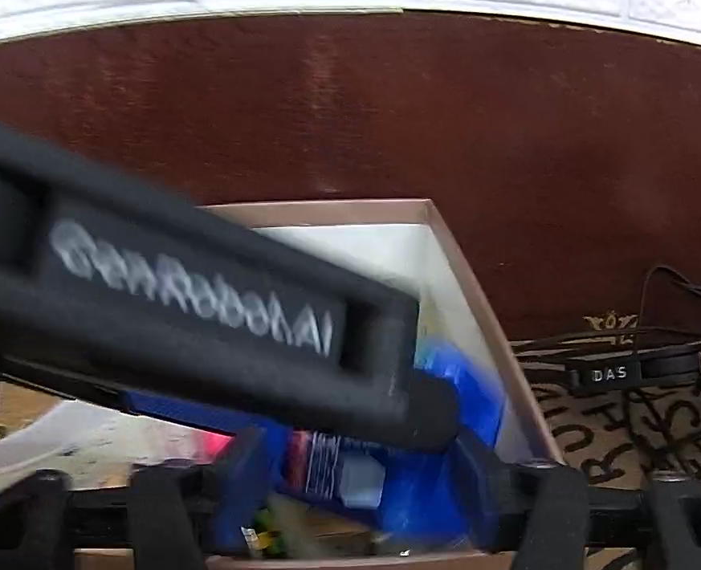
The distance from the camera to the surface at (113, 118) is 0.351 m.
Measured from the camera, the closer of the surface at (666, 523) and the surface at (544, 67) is the surface at (666, 523).
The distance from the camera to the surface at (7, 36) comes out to 0.340 m.
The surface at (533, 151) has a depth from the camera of 0.376 m.
